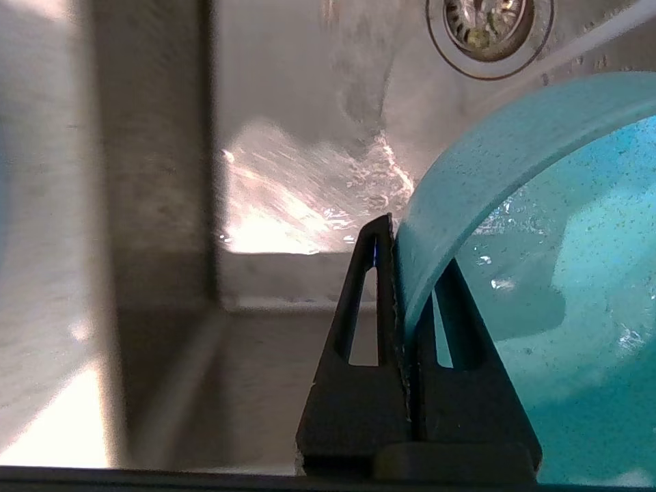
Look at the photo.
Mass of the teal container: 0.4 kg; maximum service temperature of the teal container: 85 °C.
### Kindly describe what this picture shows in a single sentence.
A black two-fingered gripper holds the rim of a wet, teal, bowl-like container over a metal sink with a drain visible near the top of the image.

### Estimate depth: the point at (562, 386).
The camera is 14.9 centimetres from the point at (562, 386).

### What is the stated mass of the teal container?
The stated mass of the teal container is 0.4 kg.

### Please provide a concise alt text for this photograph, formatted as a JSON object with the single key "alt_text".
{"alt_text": "A black gripper grasping the rim of a teal container above a metal sink"}

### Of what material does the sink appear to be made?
The sink appears to be made of stainless steel.

